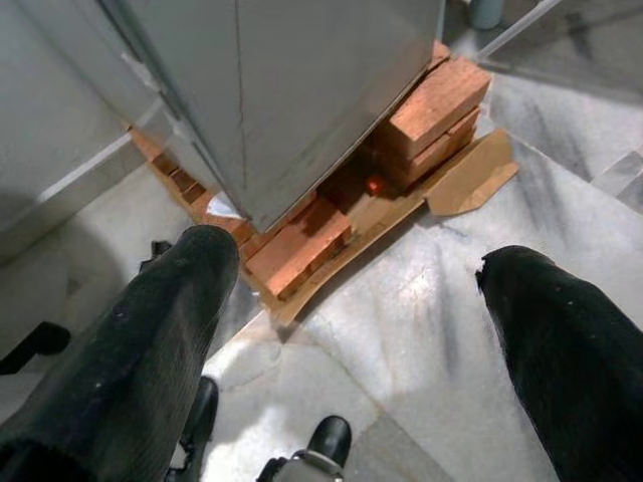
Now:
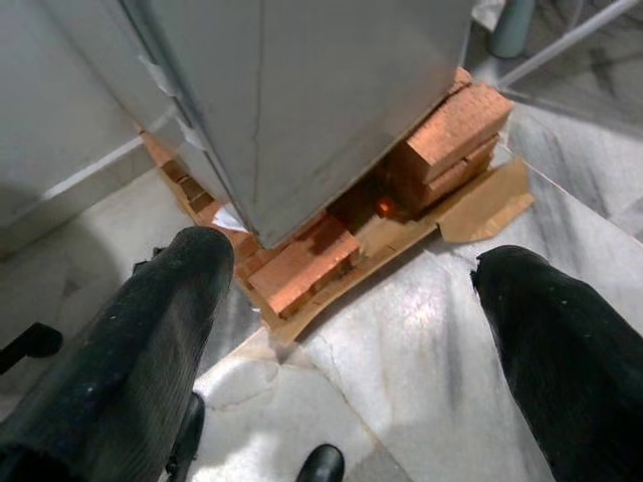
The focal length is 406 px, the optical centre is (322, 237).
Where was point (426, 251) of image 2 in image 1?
[416, 225]
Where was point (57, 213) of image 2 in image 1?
[53, 215]
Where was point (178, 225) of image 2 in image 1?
[173, 218]
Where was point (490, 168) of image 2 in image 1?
[474, 140]
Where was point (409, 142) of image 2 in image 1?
[391, 119]
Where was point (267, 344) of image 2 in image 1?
[269, 326]
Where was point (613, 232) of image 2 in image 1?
[595, 194]
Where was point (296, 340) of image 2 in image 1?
[296, 320]
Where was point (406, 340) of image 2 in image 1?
[402, 312]
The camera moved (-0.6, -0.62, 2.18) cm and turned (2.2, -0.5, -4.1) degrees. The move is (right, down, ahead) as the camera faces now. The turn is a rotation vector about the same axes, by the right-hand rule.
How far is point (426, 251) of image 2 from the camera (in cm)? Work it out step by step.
In image 1: (416, 225)
Lens distortion: small
Corrected for the turn = (416, 225) rotated by (-2.2, 0.5, 4.1) degrees = (420, 247)
Parallax in x = 420 - 426 = -6 px, too small to triangulate
Estimated depth ≈ 78.3 cm
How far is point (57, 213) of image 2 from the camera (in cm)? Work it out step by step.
In image 1: (53, 215)
Lens distortion: small
Corrected for the turn = (53, 215) rotated by (-2.2, 0.5, 4.1) degrees = (60, 212)
Parallax in x = 60 - 57 = 3 px, too small to triangulate
Estimated depth ≈ 85.9 cm
